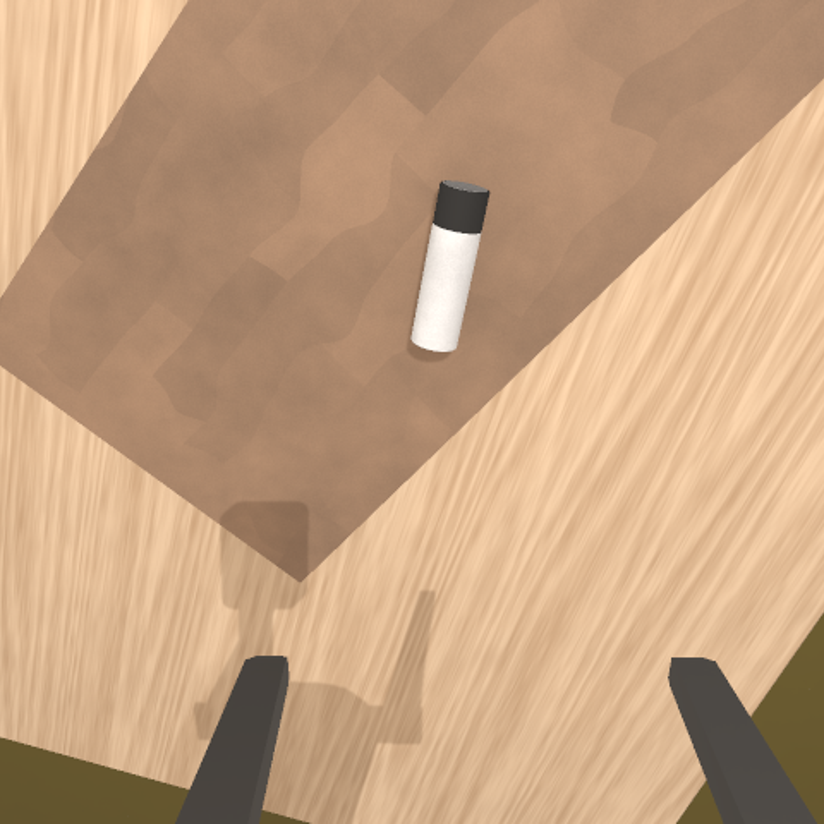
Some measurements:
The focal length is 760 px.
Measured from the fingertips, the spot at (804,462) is 29.6 cm away.
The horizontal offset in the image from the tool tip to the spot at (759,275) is 13.8 cm right.
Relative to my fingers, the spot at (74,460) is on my left.
